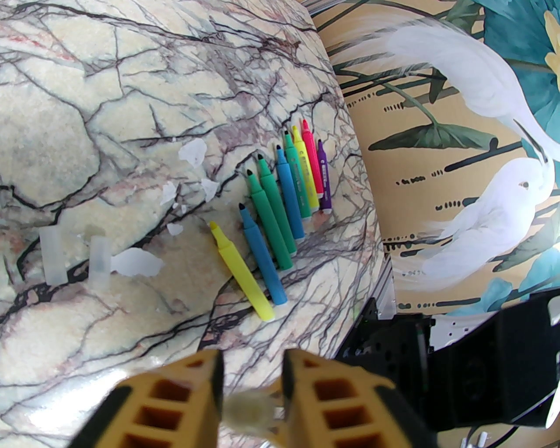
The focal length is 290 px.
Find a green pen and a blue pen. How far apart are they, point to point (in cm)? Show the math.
Green pen: pixel (259, 198), depth ≈ 30.6 cm
Blue pen: pixel (253, 235), depth ≈ 28.8 cm
Difference in the image plane ≈ 3.8 cm
Depth difference = 30.6 − 28.8 = 1.8 cm
Total distance = √(difference in the image plane² + depth difference²) = √(3.8² + 1.8²) = 4.2 cm
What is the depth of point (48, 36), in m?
0.148
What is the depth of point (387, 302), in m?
0.667
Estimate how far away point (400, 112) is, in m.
0.623
